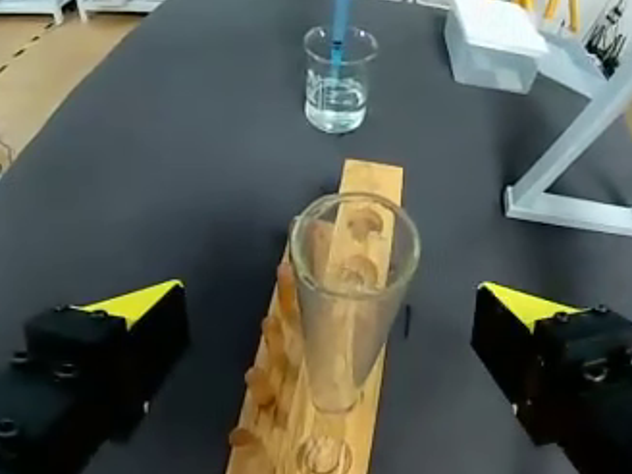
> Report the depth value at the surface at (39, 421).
I'd estimate 0.059 metres.
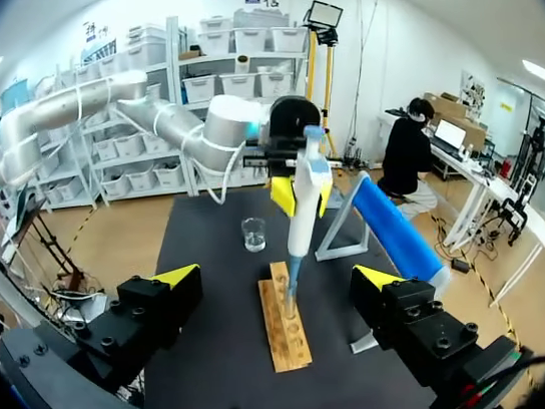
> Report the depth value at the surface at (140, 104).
I'd estimate 0.473 metres.
